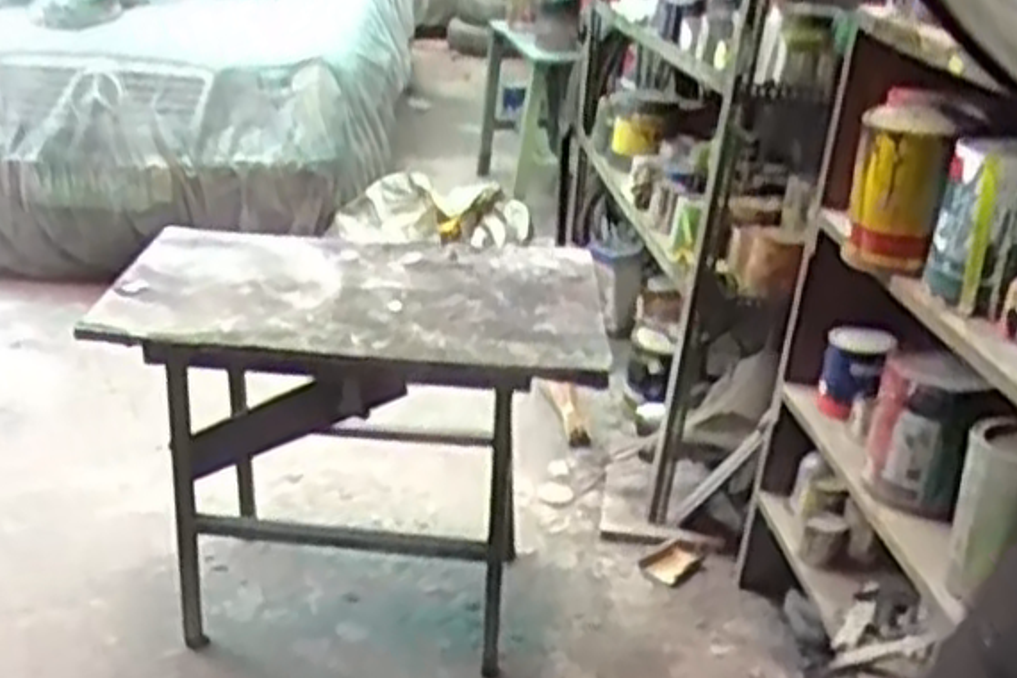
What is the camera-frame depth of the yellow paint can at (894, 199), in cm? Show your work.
Opposite edges: (913, 103), (885, 270)
Actual size across the view ≈ 21.5 cm
Size in pixels = √((913 - 885)² + (270 - 103)²) = 169 px
Focal length ≈ 1170 px
Depth = focal length · actual size / size in pixels = 1170 · 21.5 / 169 = 148.8 cm
